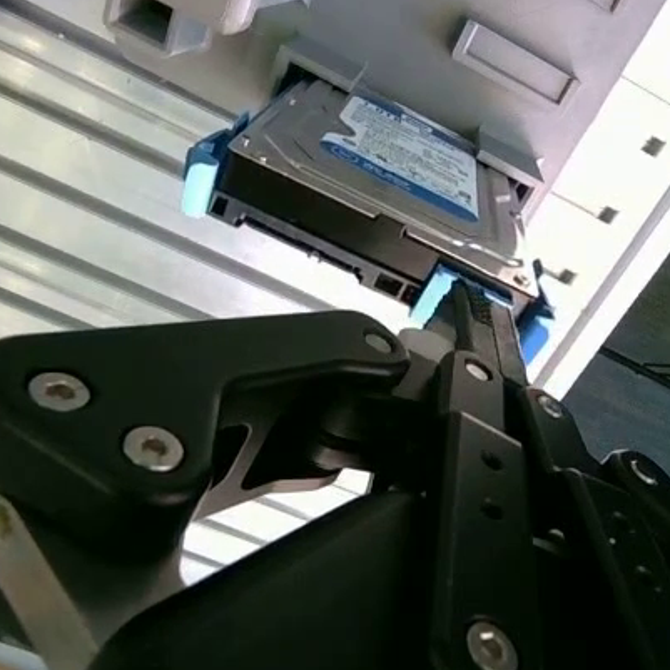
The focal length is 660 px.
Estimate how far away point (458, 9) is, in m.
0.292
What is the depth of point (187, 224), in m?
0.358
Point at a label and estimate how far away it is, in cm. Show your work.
Location: (393, 156)
Edges: (339, 117), (475, 185)
Apparent size = √((475 − 339)² + (185 − 117)²) = 152 px
True size ≈ 5.7 cm
Depth = focal length × true size ÷ apparent size = 660 × 5.7 ÷ 152 = 24.8 cm
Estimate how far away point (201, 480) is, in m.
0.074
